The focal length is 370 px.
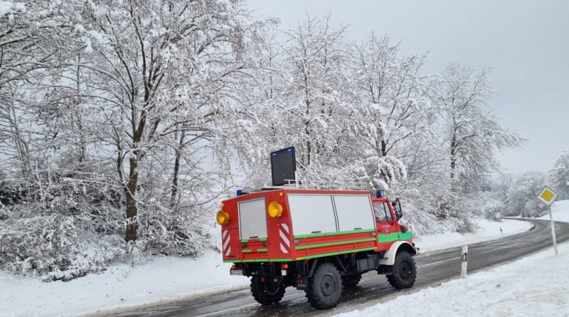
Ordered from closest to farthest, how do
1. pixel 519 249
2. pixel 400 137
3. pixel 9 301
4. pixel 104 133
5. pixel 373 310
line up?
pixel 373 310, pixel 9 301, pixel 104 133, pixel 519 249, pixel 400 137

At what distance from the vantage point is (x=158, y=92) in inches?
420

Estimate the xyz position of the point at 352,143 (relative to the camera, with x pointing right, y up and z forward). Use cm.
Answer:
(353, 78, 1925)

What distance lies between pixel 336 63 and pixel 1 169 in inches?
582

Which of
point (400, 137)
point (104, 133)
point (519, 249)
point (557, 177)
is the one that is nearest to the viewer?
point (104, 133)

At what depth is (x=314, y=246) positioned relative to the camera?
7539 millimetres

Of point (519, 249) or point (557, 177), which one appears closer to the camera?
point (519, 249)

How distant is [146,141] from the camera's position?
463 inches

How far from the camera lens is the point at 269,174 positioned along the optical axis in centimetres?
1582

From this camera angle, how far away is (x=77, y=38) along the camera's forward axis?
27.1ft

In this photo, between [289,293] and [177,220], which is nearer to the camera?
[289,293]

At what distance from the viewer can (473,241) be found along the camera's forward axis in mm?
26359

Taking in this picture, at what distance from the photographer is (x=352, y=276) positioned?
9.59 meters

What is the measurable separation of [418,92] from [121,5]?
17.3 m

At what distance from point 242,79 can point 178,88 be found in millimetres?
3297

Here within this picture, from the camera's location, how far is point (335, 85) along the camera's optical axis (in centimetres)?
1884

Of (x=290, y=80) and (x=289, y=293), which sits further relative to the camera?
(x=290, y=80)

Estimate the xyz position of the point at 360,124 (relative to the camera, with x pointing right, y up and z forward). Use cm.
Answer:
(364, 164, 1777)

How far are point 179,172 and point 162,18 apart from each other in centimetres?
518

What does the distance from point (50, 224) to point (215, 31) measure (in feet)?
23.9

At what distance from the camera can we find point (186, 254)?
13664 mm

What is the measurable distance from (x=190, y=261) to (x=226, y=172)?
3.48 meters

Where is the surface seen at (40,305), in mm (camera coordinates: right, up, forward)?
(-5731, -3454, 8680)
